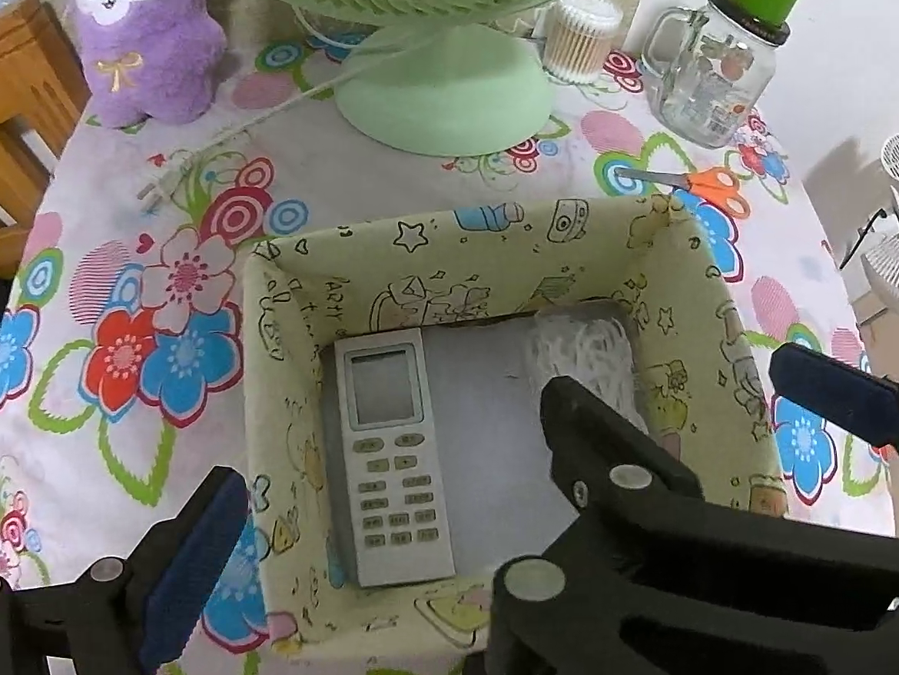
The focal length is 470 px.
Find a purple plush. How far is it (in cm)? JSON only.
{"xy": [151, 48], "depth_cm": 26.3}
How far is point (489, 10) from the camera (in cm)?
20.1
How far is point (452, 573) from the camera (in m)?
0.194
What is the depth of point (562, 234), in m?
0.190
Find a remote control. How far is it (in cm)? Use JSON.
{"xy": [395, 492], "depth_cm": 20.8}
